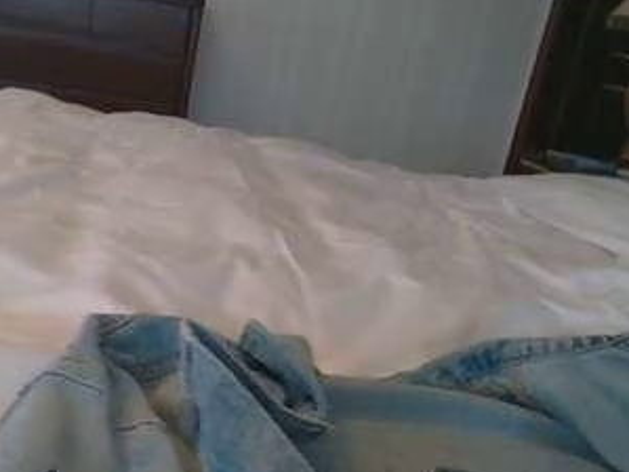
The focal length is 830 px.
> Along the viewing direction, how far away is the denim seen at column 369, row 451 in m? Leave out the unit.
0.53
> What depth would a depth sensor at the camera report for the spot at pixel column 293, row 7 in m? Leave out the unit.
3.70
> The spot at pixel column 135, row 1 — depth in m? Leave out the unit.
3.05
